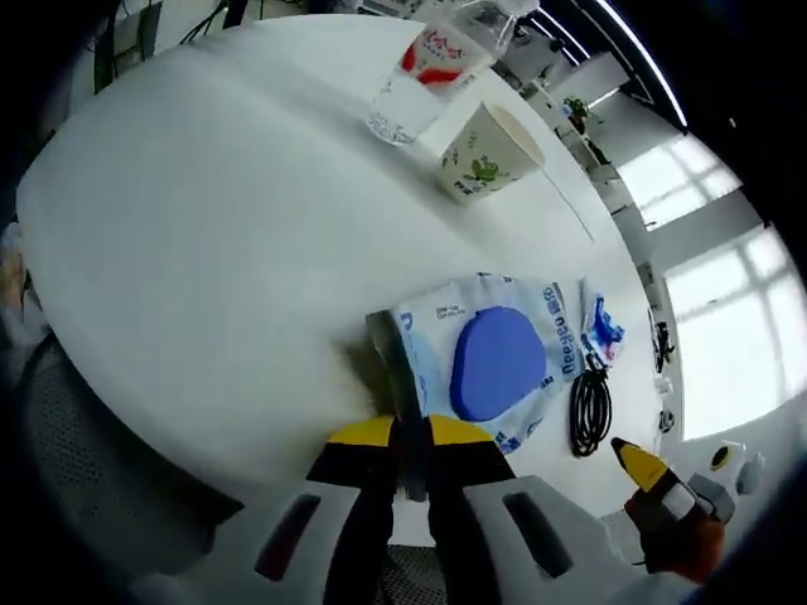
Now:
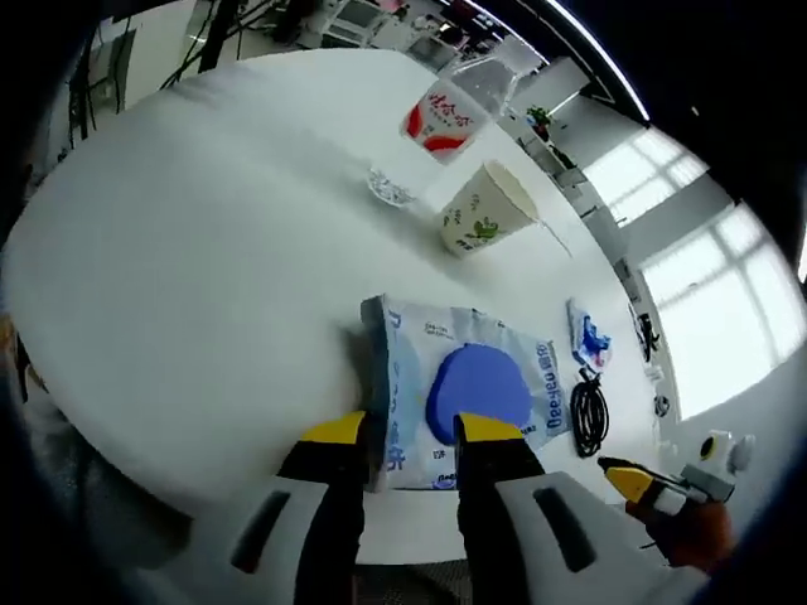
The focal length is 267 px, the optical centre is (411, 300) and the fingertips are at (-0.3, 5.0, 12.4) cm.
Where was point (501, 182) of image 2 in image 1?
[502, 122]
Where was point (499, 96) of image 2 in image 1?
[493, 30]
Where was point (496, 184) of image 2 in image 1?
[496, 123]
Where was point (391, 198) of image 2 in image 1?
[390, 137]
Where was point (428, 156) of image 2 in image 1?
[423, 91]
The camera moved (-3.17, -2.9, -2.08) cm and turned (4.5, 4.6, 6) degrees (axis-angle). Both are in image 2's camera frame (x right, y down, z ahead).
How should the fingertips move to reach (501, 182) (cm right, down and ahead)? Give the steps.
Match in image 1: (502, 122)
Lens distortion: too large to triangulate
Depth ≈ 20.9 cm
Right of the camera ≈ 7.9 cm
Down from the camera ≈ -10.4 cm
From the fingertips = (right, down, depth) − fingertips = (7.9, -10.4, 20.9) − (-0.3, 5.0, 12.4) = (8.2, -15.4, 8.5) cm
Between the fingers? no
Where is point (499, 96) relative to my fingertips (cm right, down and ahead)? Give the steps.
Match in image 1: (493, 30)
Lens distortion: significant, but it mostly cancels in the depth
Corrected for the turn = (493, 30) rotated by (-4.5, -4.6, -6) degrees = (440, 68)
Shift in x = 440 − 499 = -59 px
Pixels from centre = 440 − 411 = 29 px
Depth = (focal length × move right − pixels from centre × move ahead) / shift = (267 × (-3.17) − 29 × (-2.08)) / (-59) = (-846.39 − (-60.32)) / (-59) = -786.07 / (-59) = 13.3 cm
Right of the camera ≈ 5.9 cm
Down from the camera ≈ -13.7 cm
From the fingertips = (right, down, depth) − fingertips = (5.9, -13.7, 13.3) − (-0.3, 5.0, 12.4) = (6.2, -18.7, 0.9) cm
Between the fingers? no
